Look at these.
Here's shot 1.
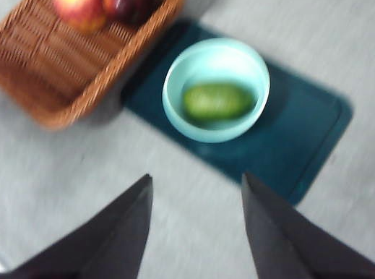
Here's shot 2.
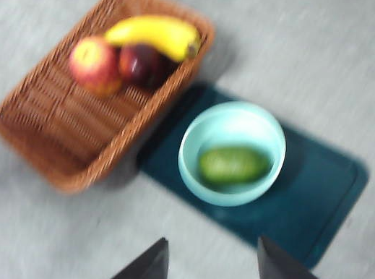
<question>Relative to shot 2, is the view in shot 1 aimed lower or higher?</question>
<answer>Lower</answer>
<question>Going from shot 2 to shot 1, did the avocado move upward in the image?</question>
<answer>Yes</answer>
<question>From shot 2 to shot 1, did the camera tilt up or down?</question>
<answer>Down</answer>
